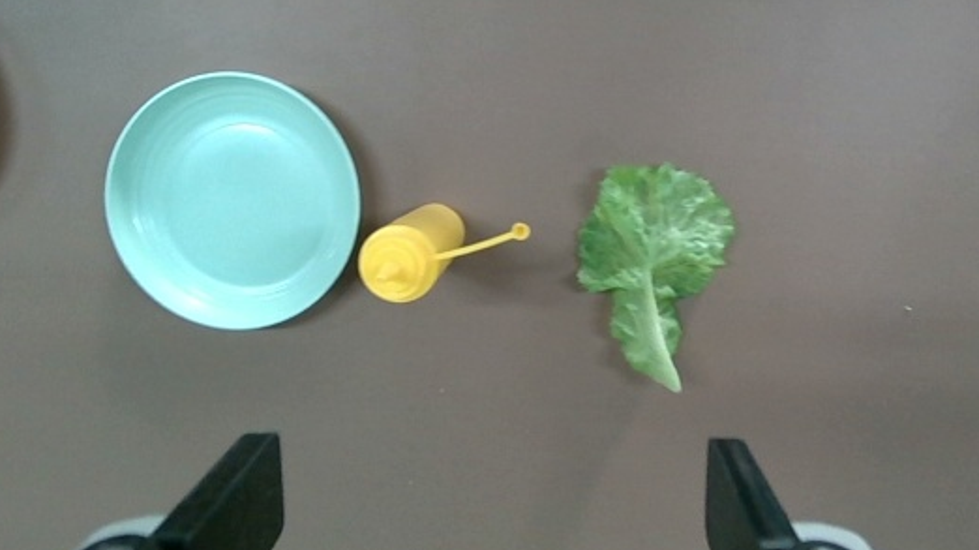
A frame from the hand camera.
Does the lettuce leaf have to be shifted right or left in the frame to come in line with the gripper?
left

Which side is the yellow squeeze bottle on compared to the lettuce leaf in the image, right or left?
left

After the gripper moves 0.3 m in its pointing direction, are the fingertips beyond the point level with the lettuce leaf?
no

